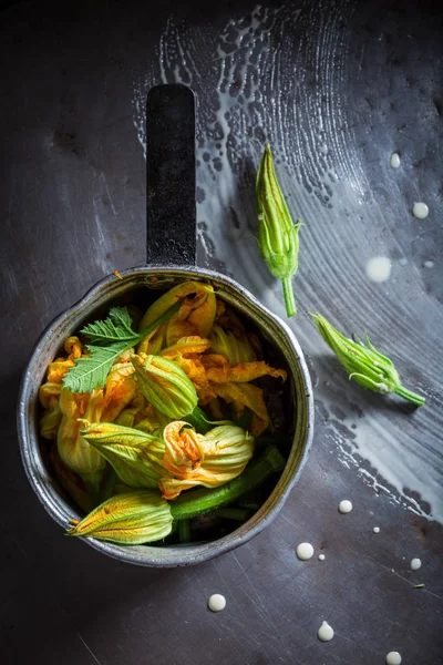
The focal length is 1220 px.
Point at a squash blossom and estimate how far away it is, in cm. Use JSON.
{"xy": [276, 228], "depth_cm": 78.5}
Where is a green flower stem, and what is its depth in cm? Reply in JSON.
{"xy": [229, 489], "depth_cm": 71.8}
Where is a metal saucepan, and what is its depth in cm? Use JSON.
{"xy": [147, 277], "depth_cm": 70.2}
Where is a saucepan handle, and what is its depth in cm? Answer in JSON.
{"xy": [171, 176], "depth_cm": 71.5}
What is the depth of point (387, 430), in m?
0.801
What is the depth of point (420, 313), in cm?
80.8
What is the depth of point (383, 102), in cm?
82.1
